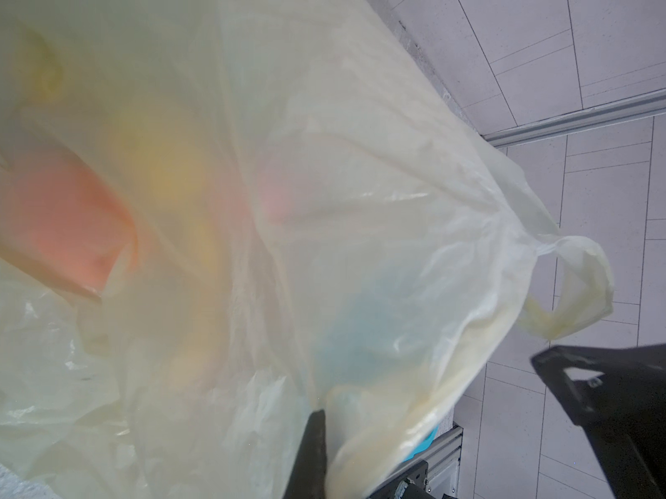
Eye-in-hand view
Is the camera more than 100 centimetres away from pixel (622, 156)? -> no
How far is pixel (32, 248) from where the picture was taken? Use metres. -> 0.159 metres
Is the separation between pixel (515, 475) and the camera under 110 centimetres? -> yes
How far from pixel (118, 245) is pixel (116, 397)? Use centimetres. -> 9.8 centimetres
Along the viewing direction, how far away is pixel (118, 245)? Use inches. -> 7.4 inches
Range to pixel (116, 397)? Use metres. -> 0.184 metres
